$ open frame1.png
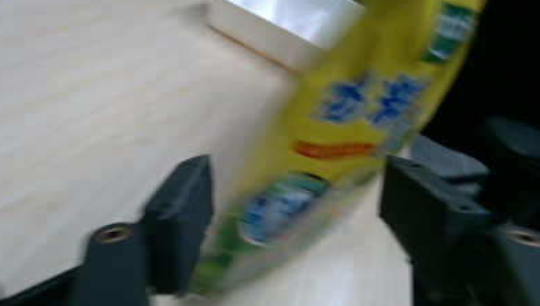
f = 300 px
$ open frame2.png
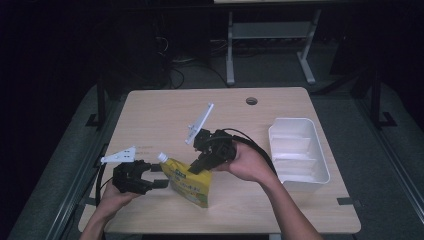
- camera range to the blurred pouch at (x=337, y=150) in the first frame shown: 4.9 inches
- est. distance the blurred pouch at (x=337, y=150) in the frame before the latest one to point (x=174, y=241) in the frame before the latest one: 3.1 inches
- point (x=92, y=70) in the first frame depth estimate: 11.1 inches
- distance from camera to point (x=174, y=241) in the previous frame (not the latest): 2.7 inches
